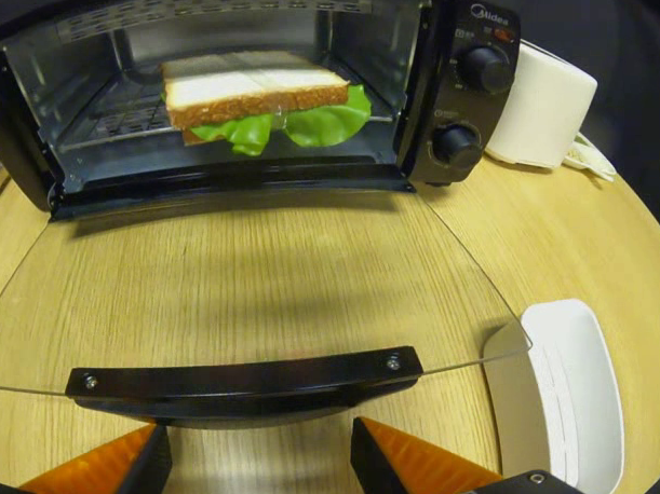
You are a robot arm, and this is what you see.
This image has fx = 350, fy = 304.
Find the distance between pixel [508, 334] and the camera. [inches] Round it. Looks like 7 in.
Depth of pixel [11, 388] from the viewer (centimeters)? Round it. It's about 12 cm away.
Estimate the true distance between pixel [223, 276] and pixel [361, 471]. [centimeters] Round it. The distance is about 14 cm.
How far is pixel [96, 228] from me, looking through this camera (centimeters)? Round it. About 21 cm.
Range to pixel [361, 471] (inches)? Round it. It's 5 in away.
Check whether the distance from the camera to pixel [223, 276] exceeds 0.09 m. yes
